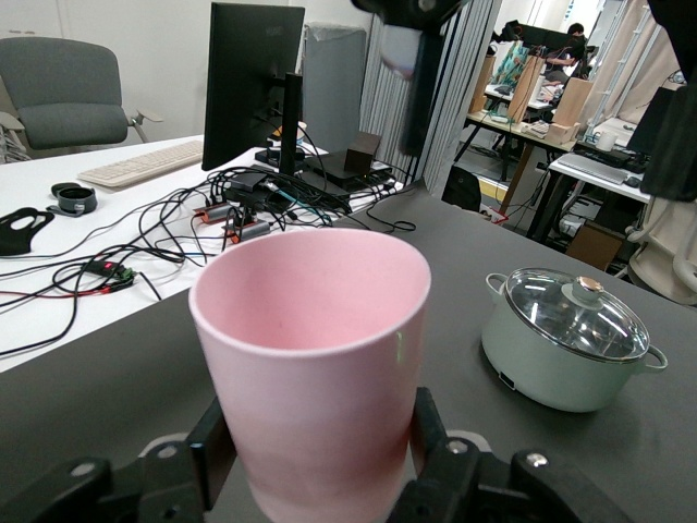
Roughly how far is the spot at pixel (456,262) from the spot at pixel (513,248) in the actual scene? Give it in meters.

0.226 meters

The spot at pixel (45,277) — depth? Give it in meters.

0.742 meters

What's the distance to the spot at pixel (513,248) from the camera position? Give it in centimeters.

116.7 centimeters

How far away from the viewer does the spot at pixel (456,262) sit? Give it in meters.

1.047 meters

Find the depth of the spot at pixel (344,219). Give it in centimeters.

111.5 centimeters

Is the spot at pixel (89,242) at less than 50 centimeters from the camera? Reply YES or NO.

NO

